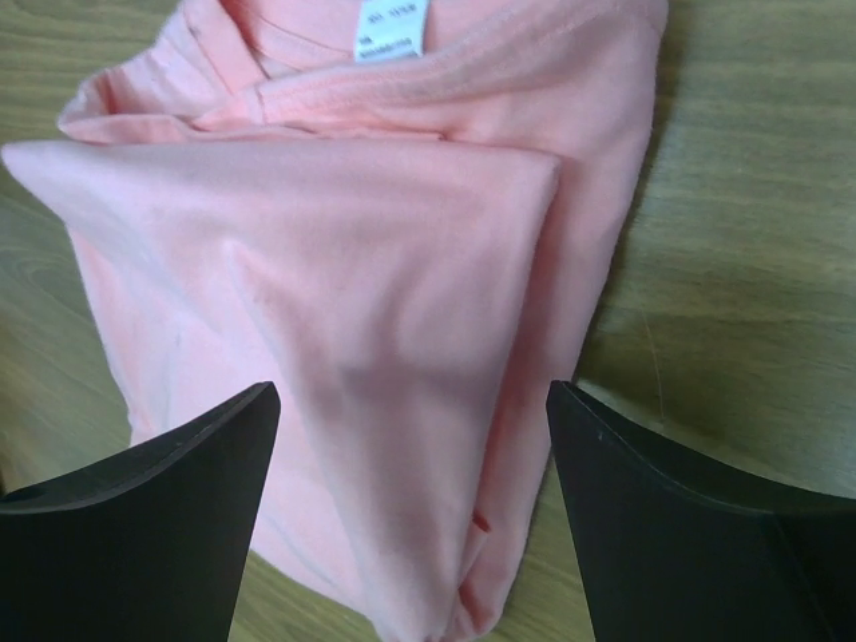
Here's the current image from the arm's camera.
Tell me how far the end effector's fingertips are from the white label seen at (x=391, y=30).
11.0 cm
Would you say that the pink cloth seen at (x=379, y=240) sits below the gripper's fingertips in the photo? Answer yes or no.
no
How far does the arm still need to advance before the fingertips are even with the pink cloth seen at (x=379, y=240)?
3.4 cm
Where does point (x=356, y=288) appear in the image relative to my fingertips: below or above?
above
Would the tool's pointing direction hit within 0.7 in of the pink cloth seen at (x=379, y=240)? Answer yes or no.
no
